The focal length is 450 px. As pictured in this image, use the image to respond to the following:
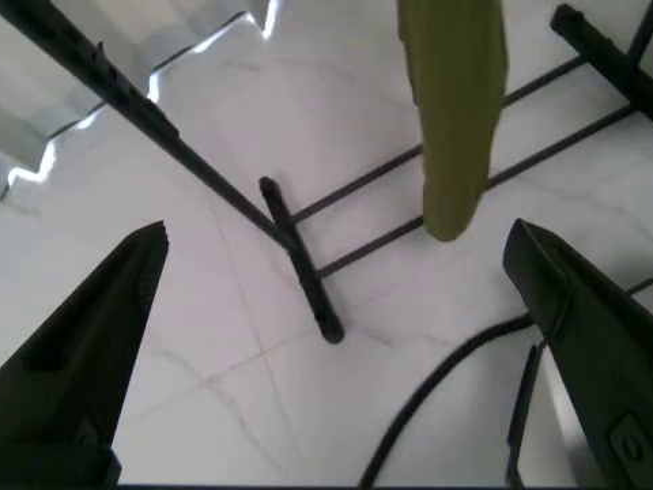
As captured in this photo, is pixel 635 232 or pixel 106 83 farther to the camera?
pixel 635 232

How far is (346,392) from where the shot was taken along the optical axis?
0.824 meters

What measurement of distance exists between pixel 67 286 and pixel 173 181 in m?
0.389

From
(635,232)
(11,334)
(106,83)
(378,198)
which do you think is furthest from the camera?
(11,334)

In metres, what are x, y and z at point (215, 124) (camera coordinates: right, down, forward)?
(-0.290, -0.314, 1.137)

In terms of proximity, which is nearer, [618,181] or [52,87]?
[618,181]

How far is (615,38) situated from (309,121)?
2.122 feet

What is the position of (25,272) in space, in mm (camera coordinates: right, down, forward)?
(-831, 77, 1162)

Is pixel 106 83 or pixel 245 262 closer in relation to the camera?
pixel 106 83

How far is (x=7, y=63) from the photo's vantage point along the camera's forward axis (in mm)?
1063

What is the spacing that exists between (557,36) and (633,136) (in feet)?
0.917

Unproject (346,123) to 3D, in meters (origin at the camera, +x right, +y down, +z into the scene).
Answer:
(0.044, -0.281, 1.023)

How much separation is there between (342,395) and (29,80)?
1.130 metres

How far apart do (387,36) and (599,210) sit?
61.8 centimetres

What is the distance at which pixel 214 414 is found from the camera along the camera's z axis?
2.902ft

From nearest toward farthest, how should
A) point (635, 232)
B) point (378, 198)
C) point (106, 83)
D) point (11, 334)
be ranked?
point (106, 83), point (635, 232), point (378, 198), point (11, 334)

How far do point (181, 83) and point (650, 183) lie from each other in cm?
112.2

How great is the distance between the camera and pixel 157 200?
43.79 inches

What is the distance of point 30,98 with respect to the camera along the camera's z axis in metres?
1.165

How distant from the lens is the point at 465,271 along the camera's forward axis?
838mm

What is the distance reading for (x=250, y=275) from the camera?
3.167ft

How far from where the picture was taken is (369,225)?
0.922 meters

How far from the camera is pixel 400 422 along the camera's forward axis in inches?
30.57
